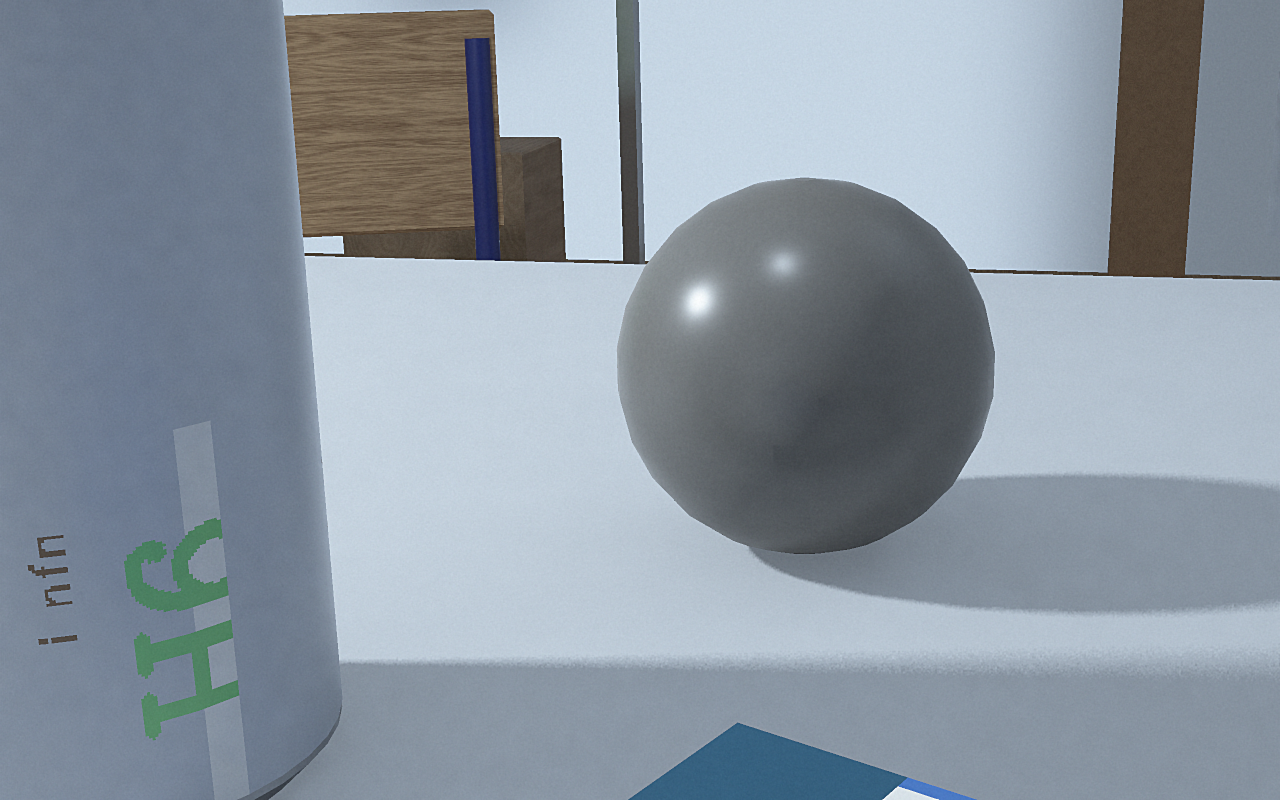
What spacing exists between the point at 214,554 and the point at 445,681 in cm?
5.2

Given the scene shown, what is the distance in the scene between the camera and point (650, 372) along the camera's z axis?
22.3 centimetres

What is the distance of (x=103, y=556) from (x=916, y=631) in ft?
0.361

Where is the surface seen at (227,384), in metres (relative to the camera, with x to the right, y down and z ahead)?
(-0.041, -0.002, 0.157)

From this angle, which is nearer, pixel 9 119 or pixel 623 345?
pixel 9 119

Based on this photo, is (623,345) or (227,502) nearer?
(227,502)

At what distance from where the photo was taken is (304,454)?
0.561 ft

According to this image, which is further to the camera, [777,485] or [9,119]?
[777,485]

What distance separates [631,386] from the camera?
22.9 centimetres

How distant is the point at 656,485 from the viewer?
0.275m

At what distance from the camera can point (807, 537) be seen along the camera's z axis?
226mm

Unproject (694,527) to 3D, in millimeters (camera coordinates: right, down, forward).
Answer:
(9, 21, 255)

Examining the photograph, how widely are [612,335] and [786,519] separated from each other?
0.165 meters

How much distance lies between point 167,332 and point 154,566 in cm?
2.3

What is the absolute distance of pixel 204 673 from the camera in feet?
0.528

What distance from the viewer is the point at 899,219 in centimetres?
22.4

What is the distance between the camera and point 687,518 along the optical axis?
0.259 metres

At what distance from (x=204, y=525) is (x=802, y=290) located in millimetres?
90

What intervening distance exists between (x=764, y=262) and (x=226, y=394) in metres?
0.085

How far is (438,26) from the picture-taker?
1.741 m

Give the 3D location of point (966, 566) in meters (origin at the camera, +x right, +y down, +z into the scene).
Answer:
(0.049, 0.025, 0.236)
